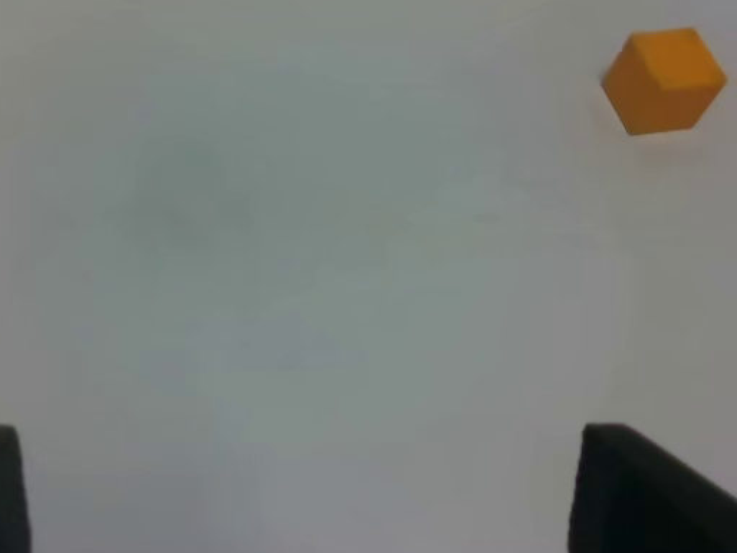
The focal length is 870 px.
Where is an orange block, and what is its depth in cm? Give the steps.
Pixel: (665, 78)
Edges: (633, 35), (690, 126)
Apparent span = sqrt((690 - 633)**2 + (126 - 35)**2) = 107 px
Actual span ~ 5.6 cm
Distance = focal length * actual span / apparent span = 870 * 5.6 / 107 = 45.5 cm
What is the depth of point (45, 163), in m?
0.417
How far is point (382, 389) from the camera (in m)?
0.358
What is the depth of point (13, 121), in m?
0.431
